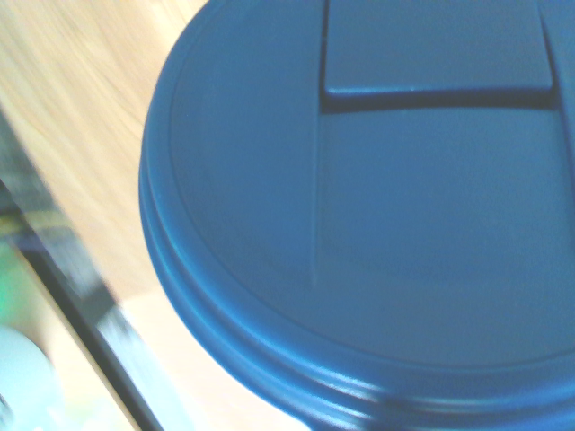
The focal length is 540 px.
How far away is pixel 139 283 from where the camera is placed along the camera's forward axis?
48.0cm

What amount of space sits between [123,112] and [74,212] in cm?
9.8

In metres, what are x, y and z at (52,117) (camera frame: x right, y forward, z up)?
(-0.190, 0.442, 0.075)

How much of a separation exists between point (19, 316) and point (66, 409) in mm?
126

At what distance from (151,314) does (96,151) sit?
15.1 cm

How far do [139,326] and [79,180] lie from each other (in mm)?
139

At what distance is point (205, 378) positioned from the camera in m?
0.501

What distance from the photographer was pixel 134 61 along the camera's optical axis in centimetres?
42.5

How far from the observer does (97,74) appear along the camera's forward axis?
43.0 centimetres

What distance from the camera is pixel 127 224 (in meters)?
0.465

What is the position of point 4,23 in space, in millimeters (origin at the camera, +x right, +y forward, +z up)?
(-219, 423, 144)

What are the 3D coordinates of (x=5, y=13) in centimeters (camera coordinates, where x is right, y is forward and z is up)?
(-21.7, 42.1, 15.1)

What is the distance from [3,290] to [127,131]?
314mm

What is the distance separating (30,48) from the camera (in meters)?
0.427

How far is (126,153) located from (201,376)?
0.212 m

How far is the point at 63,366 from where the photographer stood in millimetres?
644

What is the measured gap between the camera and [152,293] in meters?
0.482

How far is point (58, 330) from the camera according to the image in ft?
2.063
